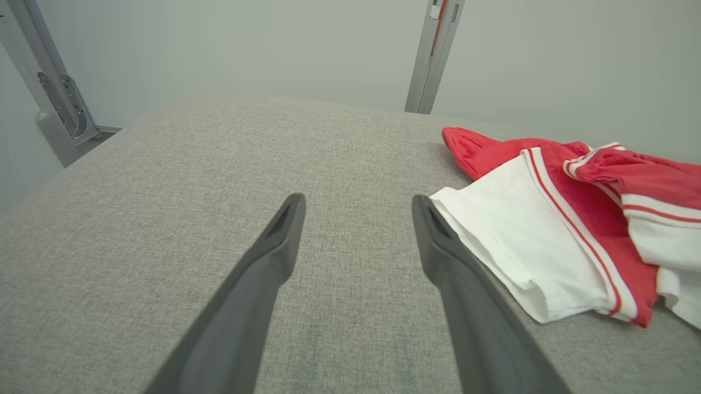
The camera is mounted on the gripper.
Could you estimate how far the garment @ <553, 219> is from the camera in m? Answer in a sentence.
It's 0.22 m away.
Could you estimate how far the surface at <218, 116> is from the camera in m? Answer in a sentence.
It's 0.34 m away.
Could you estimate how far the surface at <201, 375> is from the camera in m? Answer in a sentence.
It's 0.05 m away.
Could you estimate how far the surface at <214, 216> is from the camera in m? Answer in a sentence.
It's 0.21 m away.
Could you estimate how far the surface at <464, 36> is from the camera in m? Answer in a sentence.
It's 0.61 m away.
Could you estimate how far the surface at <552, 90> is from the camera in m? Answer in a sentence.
It's 0.66 m away.
